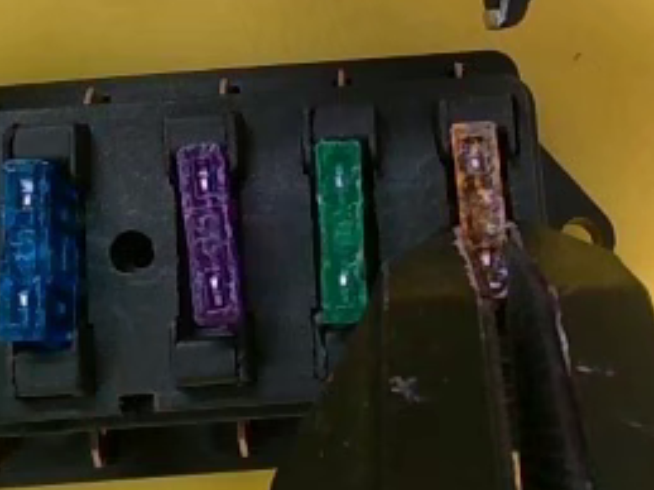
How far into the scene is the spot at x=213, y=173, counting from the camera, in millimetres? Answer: 116 millimetres
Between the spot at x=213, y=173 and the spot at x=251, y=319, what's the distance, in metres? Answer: 0.018 metres
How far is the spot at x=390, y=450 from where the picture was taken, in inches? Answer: 2.6 inches
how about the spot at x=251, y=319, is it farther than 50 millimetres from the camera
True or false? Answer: true
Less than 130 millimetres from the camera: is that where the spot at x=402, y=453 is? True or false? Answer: true
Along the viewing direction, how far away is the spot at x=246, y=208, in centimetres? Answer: 11.9 centimetres
